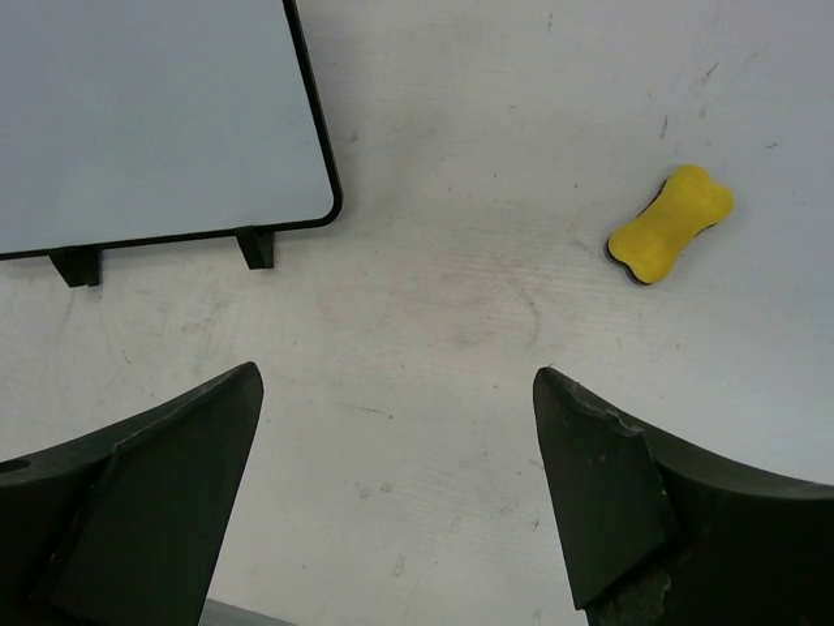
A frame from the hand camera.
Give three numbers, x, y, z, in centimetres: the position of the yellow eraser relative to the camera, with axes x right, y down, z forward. (15.1, -5.7, 30.3)
